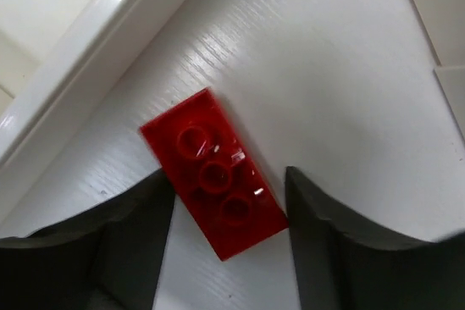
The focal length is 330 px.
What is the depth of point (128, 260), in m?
0.091
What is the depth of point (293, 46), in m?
0.140
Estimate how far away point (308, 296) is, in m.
0.097
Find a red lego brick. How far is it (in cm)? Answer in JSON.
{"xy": [211, 170], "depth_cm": 12.5}
